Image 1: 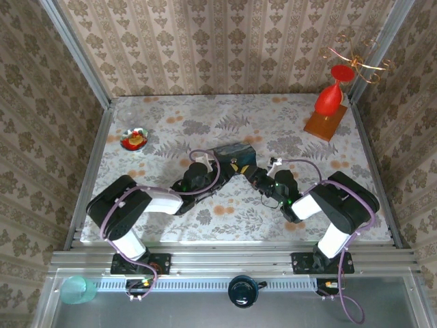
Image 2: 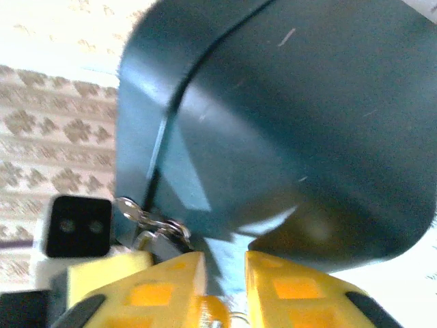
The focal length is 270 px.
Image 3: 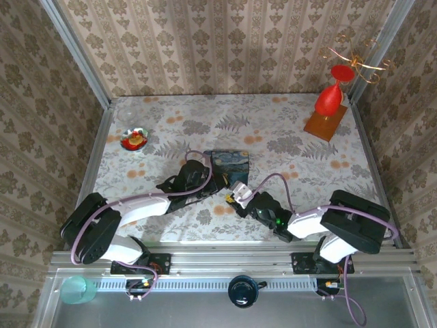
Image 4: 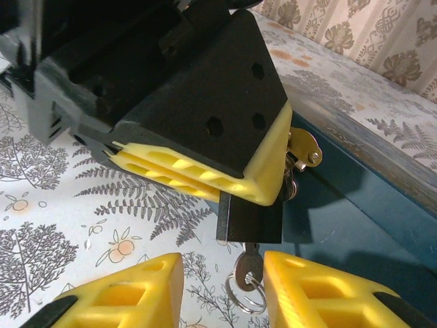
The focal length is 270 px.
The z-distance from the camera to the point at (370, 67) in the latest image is 53.7 centimetres.
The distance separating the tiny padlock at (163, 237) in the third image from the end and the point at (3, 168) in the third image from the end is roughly 74.4 centimetres.
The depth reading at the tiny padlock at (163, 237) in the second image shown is 10.7 centimetres.
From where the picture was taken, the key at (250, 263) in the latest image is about 11.0 centimetres away.
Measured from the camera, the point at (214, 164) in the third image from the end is 7.3 centimetres away.
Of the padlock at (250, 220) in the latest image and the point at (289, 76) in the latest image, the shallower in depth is the padlock at (250, 220) in the latest image.
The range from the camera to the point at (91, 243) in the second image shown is 17.9 centimetres.
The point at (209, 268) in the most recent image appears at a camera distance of 17.8 centimetres.
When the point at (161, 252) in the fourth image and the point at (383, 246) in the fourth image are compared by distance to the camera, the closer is the point at (383, 246) in the fourth image.
